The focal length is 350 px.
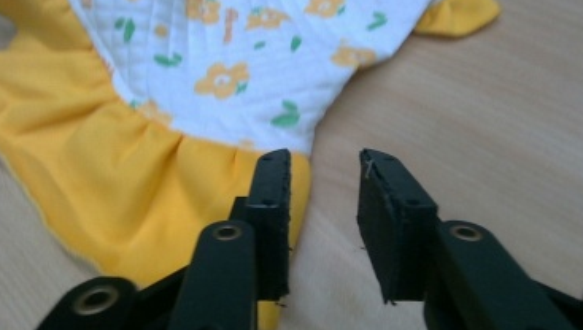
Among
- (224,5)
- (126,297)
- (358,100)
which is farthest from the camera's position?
(224,5)

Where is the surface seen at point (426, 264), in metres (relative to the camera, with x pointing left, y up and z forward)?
(-0.029, -0.021, 0.074)

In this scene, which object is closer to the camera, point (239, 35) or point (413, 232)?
point (413, 232)

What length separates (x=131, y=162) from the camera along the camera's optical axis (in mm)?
159

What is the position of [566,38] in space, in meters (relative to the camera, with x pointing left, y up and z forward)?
(-0.173, 0.080, 0.212)

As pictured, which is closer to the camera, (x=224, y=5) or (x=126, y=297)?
(x=126, y=297)

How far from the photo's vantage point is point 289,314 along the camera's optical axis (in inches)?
5.26

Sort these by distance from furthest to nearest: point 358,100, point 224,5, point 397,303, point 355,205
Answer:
point 224,5
point 358,100
point 355,205
point 397,303

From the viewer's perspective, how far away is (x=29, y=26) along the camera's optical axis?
0.21 m

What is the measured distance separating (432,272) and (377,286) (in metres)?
0.07

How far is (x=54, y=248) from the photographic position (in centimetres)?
15.1

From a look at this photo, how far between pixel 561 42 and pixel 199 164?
0.23 meters

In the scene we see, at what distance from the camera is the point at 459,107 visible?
185 mm

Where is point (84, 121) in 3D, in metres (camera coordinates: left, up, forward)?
(0.106, 0.022, 0.176)

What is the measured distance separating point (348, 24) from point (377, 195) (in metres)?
0.16

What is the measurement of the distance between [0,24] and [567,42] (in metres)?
0.38

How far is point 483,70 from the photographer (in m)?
0.20

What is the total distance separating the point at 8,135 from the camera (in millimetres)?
175

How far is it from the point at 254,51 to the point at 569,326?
180mm

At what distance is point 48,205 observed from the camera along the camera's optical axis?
0.515ft

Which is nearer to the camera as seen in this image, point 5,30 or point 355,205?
point 355,205

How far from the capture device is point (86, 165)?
16.1 centimetres

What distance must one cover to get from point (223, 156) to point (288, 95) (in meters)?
0.04
